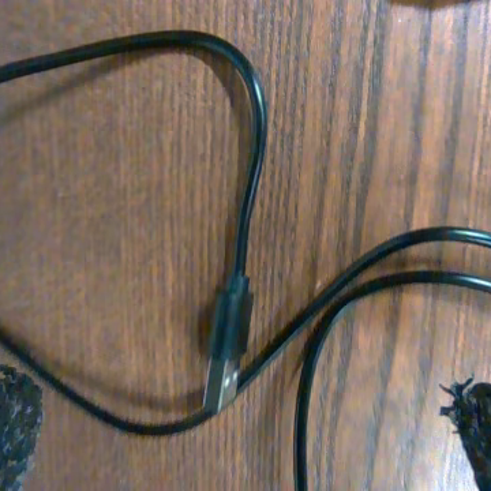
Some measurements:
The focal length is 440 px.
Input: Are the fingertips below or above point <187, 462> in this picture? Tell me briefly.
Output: The fingertips appear above point <187, 462> in the picture.
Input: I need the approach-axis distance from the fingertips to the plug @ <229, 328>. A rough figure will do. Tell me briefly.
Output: The approach-axis offset between the TCP and the plug @ <229, 328> is 0.02 m.
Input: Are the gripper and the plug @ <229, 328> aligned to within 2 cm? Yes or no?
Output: yes
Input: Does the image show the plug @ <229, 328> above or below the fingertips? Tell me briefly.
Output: The plug @ <229, 328> appears above the fingertips in the image.
